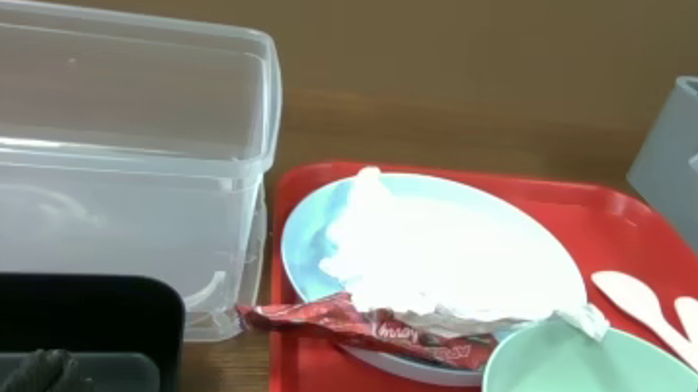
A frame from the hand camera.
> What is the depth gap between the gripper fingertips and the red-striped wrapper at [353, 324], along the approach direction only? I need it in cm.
Roughly 15.6 centimetres.
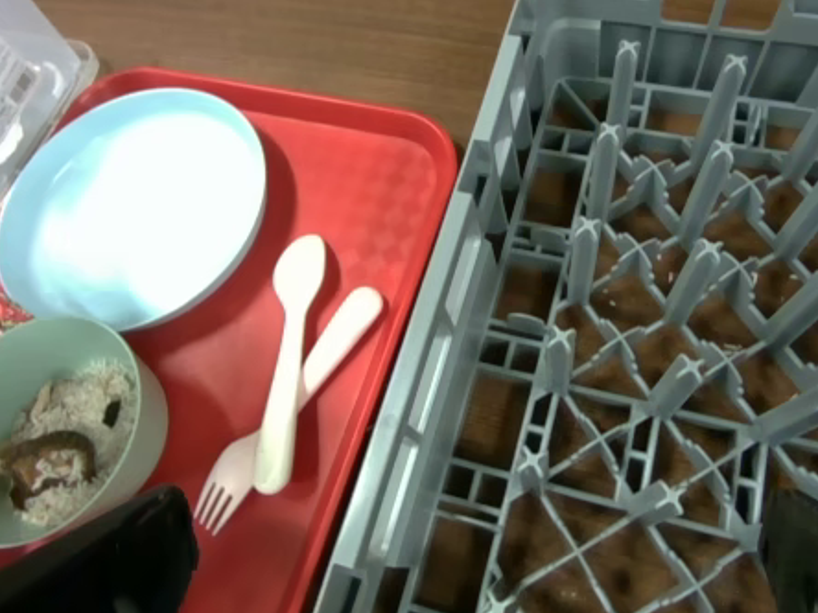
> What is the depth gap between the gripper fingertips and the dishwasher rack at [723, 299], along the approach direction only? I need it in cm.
Roughly 23.1 centimetres.
